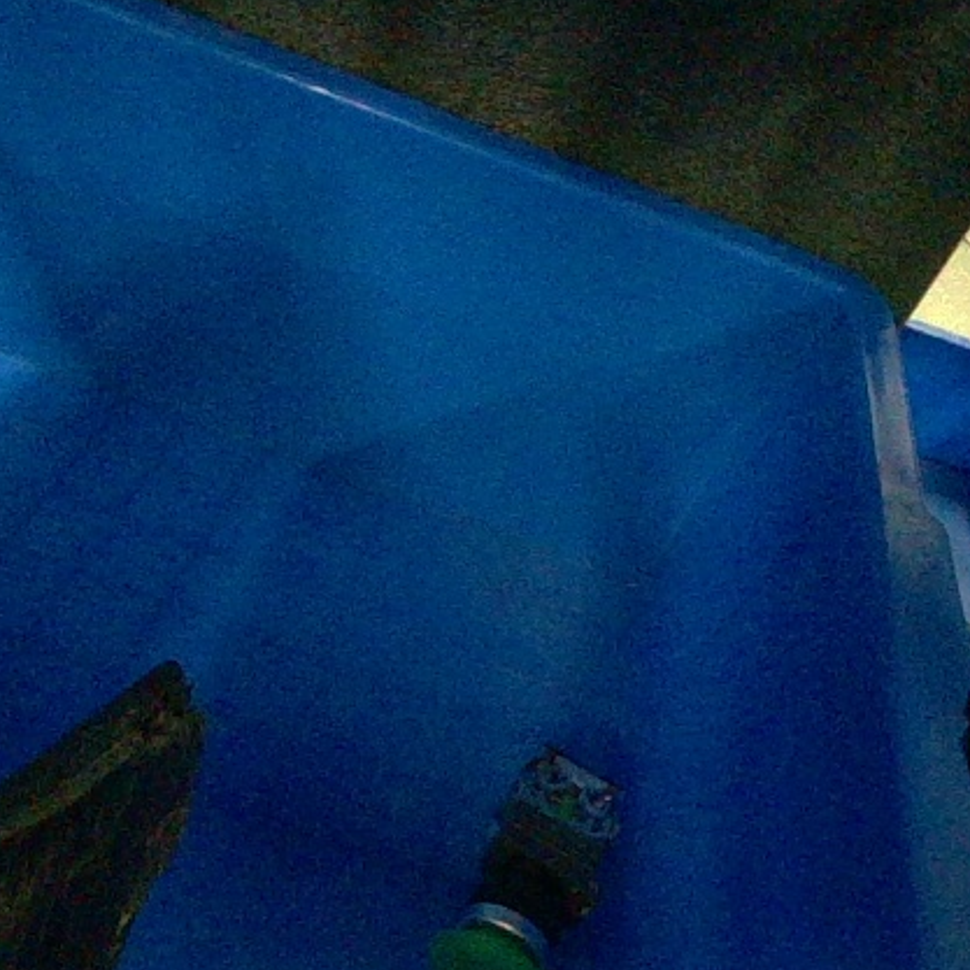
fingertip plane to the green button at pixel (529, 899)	9.7 cm
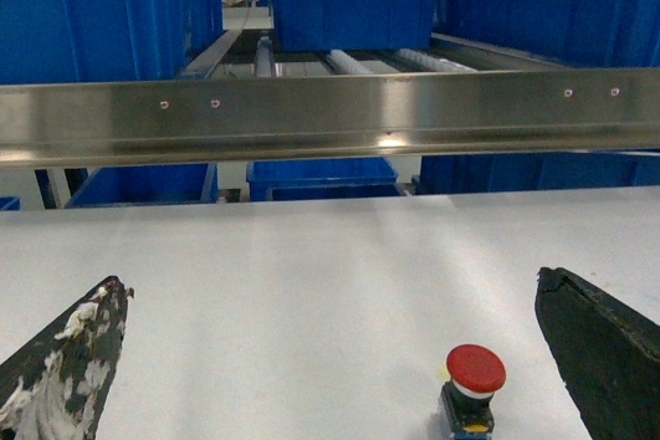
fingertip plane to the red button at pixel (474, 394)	13.3 cm
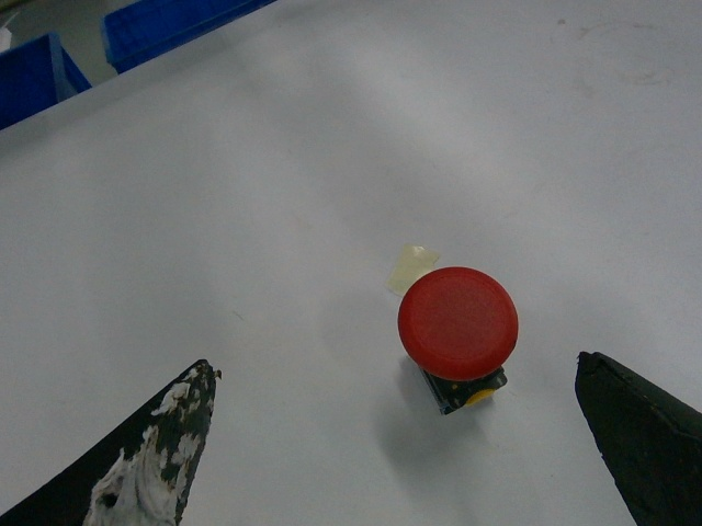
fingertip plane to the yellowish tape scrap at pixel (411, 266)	12.8 cm
